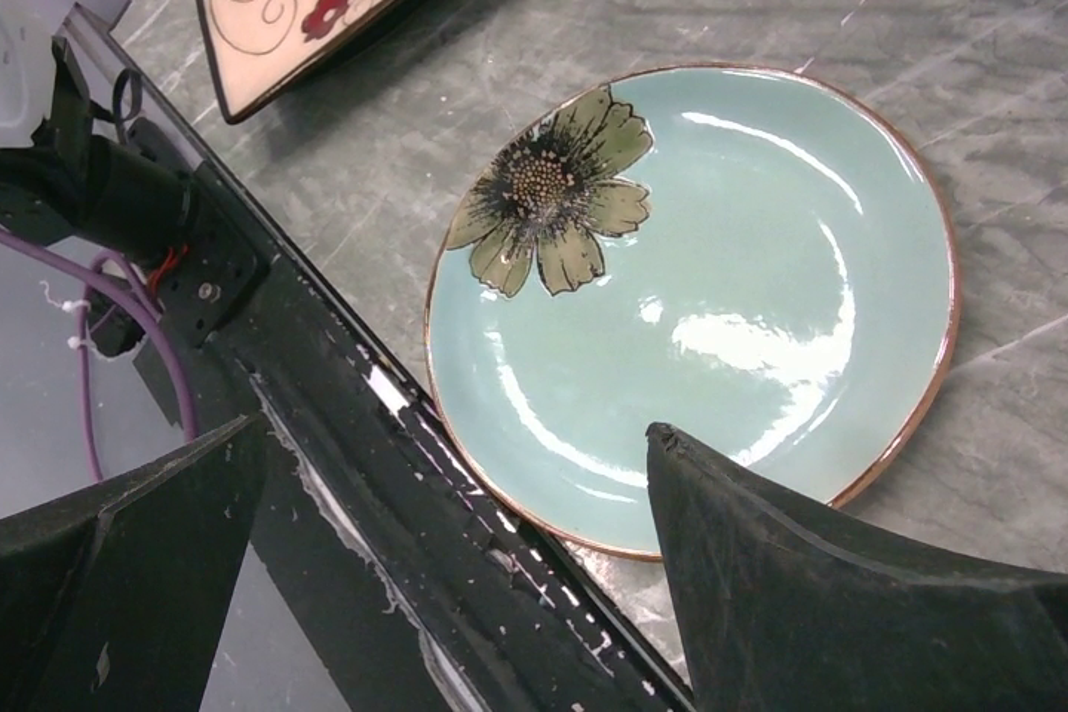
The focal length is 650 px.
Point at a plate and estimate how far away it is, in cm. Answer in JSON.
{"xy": [694, 278], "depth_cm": 26.1}
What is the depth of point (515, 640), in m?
0.267
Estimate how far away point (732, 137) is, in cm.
25.9
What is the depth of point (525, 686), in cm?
26.0
